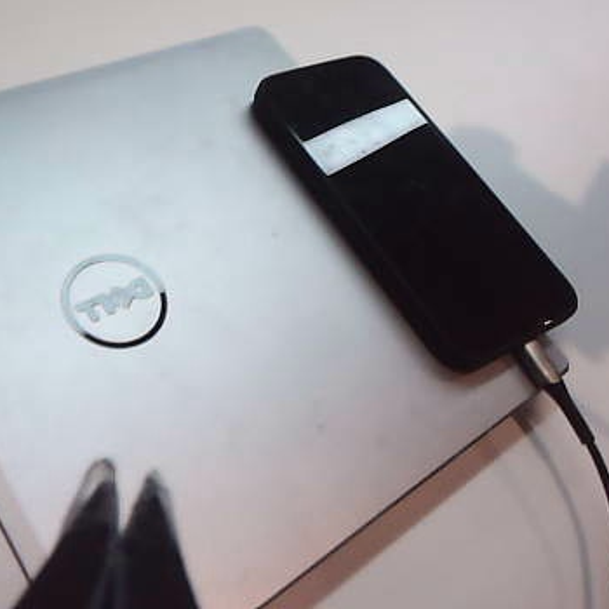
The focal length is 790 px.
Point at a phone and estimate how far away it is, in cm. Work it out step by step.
Location: (460, 268)
Endpoints: (309, 67), (521, 345)
Apparent size = sqrt((521 - 309)**2 + (345 - 67)**2) = 350 px
Actual size ~ 16.1 cm
Depth = focal length * actual size / apparent size = 790 * 16.1 / 350 = 36.3 cm
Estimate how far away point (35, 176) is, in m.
0.323
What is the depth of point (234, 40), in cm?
41.3
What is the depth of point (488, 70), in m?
0.494
